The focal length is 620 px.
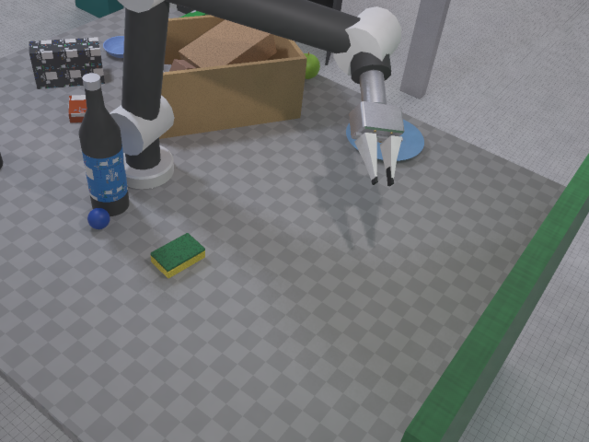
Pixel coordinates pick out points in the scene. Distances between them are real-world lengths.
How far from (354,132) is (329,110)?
0.53 m

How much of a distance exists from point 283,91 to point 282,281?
1.776ft

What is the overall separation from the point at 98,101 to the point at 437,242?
72.7cm

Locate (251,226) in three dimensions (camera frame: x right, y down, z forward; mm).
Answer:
(-89, 11, 1294)

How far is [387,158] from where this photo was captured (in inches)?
44.06

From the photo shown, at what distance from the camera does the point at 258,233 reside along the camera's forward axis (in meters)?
1.28

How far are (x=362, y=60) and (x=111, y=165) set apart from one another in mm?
512

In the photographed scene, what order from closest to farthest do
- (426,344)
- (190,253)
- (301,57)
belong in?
(426,344) → (190,253) → (301,57)

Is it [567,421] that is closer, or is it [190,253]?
[190,253]

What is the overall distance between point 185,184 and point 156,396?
0.52m

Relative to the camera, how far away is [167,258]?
1.17 meters

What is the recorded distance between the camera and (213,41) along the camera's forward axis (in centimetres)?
151.6

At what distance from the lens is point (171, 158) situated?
1375mm

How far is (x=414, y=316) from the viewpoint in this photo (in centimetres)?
115.8

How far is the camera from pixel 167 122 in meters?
1.30

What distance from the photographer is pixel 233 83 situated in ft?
4.76

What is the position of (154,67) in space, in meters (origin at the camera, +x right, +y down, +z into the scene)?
(-0.263, -0.287, 1.165)

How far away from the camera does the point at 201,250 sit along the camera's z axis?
1196mm

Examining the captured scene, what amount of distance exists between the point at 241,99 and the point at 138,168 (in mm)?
314

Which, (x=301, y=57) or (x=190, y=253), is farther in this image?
(x=301, y=57)

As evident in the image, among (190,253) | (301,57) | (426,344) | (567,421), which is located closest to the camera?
(426,344)

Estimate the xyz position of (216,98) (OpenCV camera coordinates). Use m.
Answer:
(-0.183, -0.287, 1.462)
